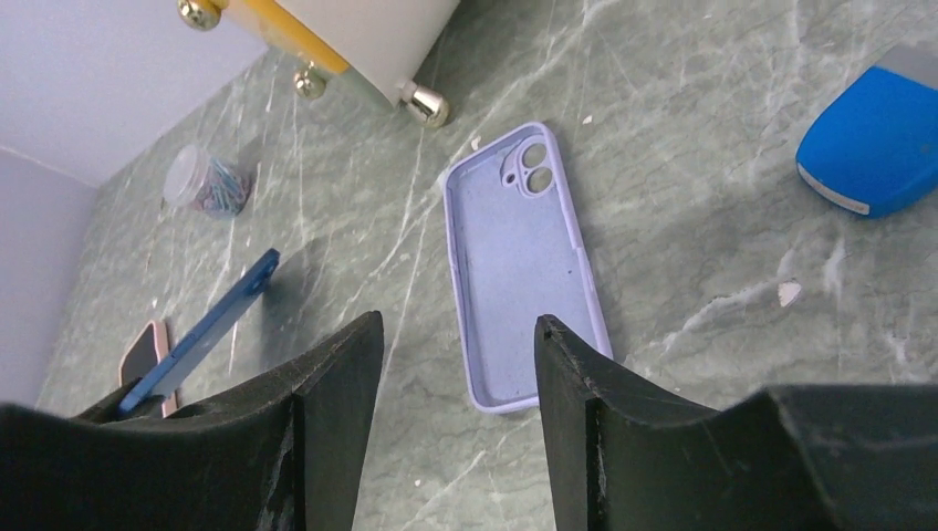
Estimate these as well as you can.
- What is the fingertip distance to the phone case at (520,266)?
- Approx. 11cm
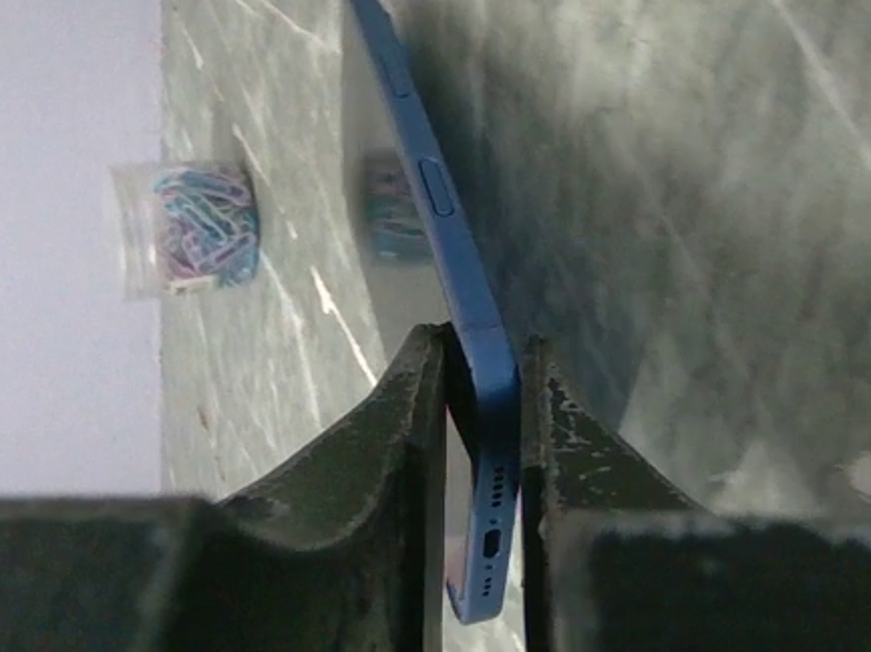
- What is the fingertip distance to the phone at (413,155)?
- Approx. 4cm
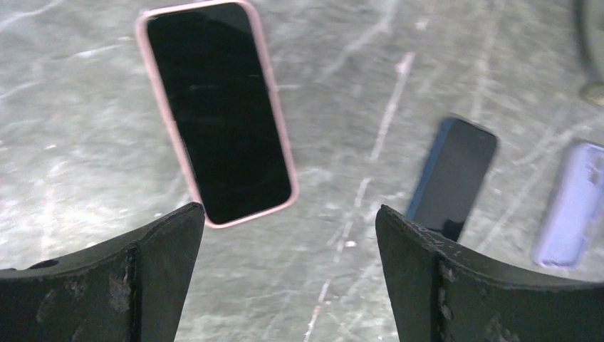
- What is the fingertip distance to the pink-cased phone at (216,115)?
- Approx. 10cm
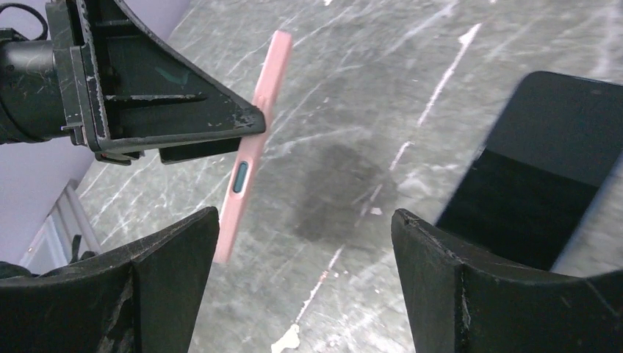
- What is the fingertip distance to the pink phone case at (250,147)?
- Approx. 6cm
